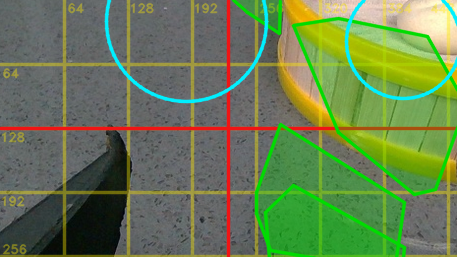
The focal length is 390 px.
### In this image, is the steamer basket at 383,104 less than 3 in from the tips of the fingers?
No.

